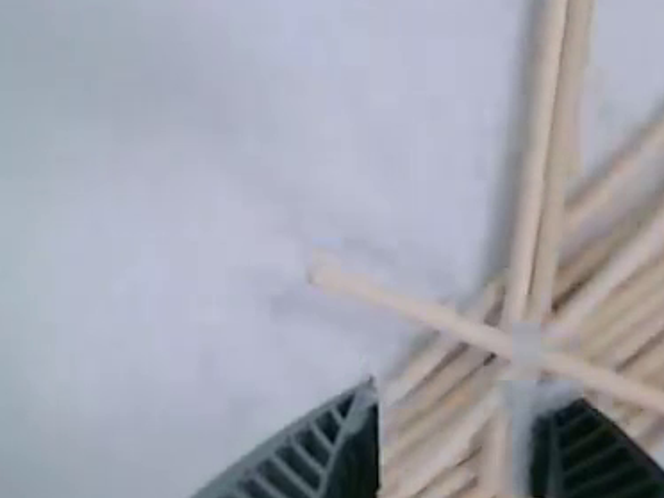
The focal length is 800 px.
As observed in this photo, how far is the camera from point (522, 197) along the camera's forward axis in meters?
0.20

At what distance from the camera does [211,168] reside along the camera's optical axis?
20.8cm

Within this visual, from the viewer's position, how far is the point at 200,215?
8.31 inches

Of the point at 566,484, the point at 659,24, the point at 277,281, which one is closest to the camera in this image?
the point at 566,484

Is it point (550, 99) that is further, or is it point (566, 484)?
point (550, 99)

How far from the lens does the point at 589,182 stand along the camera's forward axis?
7.63 inches

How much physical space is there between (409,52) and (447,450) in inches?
4.13

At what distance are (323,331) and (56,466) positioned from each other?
8.7 centimetres

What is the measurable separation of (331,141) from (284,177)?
0.049 feet

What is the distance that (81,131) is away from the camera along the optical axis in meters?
0.21

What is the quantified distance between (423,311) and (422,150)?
42mm

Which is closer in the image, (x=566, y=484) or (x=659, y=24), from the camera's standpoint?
(x=566, y=484)

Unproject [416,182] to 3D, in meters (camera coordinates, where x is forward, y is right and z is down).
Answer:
(0.201, 0.021, -0.017)

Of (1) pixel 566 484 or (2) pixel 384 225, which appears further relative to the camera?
(2) pixel 384 225

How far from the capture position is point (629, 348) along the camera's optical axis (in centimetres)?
20.4

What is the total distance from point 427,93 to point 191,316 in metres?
0.09

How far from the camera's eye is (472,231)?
0.663 ft

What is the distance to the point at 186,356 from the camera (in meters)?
0.22

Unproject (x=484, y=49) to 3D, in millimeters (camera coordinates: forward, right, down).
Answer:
(191, 36, -48)

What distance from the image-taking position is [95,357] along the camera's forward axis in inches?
8.87

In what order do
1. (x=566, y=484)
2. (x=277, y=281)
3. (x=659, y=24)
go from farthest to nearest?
(x=277, y=281)
(x=659, y=24)
(x=566, y=484)

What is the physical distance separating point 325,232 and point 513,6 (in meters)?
0.07

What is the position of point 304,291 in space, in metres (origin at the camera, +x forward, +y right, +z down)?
(0.213, -0.007, 0.011)
